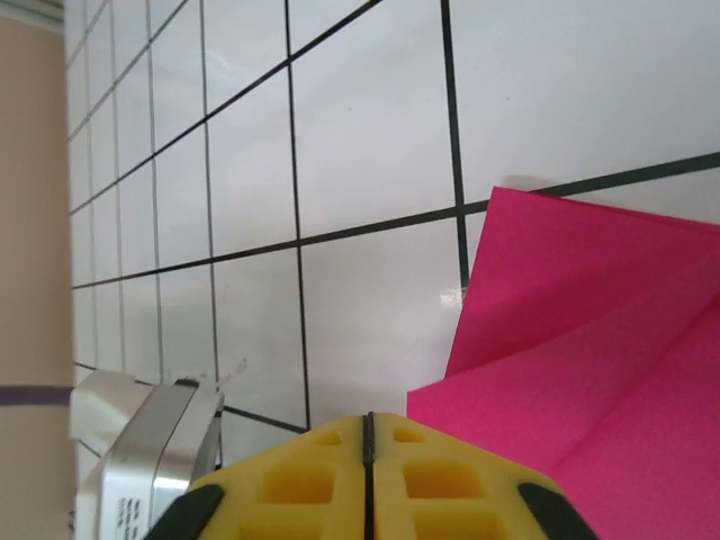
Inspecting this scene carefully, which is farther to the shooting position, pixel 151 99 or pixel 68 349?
pixel 68 349

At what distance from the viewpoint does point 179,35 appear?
34.2 cm

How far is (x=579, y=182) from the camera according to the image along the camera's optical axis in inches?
5.35

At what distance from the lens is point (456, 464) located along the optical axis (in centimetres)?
6.9

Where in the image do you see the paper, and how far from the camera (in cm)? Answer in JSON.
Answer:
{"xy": [585, 338], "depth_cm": 13.0}

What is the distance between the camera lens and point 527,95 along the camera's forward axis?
0.483 ft

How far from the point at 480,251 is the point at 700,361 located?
70 millimetres

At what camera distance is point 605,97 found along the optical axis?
0.427 ft

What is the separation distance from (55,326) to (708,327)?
71.4 centimetres

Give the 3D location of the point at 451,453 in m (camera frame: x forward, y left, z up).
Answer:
(0.071, -0.015, -0.029)

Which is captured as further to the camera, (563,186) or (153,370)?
(153,370)

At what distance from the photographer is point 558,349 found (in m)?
0.136

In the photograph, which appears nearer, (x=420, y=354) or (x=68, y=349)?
(x=420, y=354)

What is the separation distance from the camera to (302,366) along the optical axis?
0.776 ft

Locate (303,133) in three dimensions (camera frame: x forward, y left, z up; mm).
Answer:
(233, 30, 74)

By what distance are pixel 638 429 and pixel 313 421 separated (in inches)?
5.95

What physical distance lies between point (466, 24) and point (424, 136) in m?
0.042

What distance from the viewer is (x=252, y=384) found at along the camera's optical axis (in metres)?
0.272
